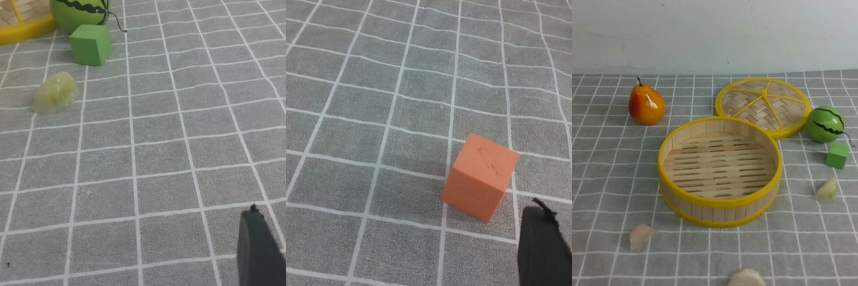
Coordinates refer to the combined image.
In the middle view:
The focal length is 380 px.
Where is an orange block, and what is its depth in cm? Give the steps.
Position in the image: (480, 177)
Edge pixels: (463, 212), (495, 143)
Apparent span = sqrt((495 - 463)^2 + (212 - 143)^2) = 76 px
True span: about 4.8 cm
Depth = focal length * true span / apparent span = 380 * 4.8 / 76 = 24.0 cm
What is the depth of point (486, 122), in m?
0.31
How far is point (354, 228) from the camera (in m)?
0.22
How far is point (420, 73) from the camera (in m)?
0.34
